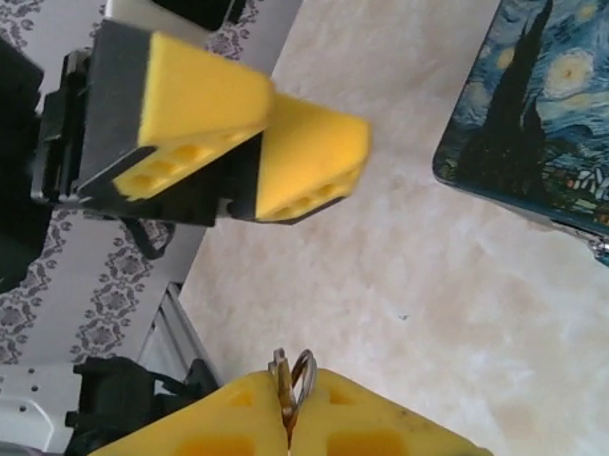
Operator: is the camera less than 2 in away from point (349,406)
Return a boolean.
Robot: False
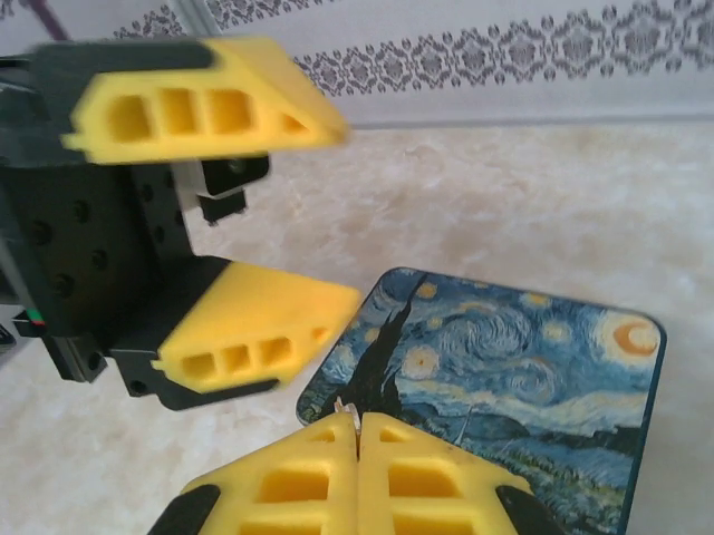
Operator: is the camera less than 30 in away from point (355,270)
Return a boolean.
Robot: True
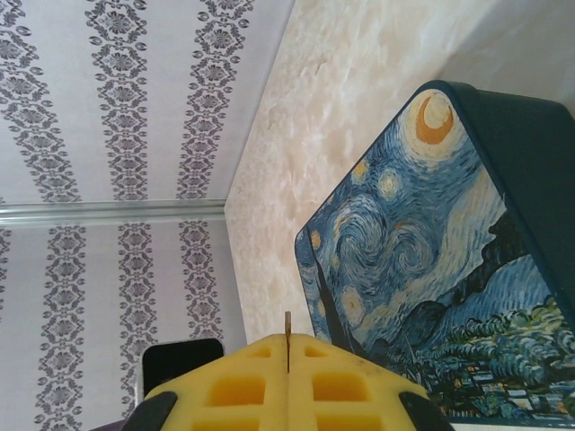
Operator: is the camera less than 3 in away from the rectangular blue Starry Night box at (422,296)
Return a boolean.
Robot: False
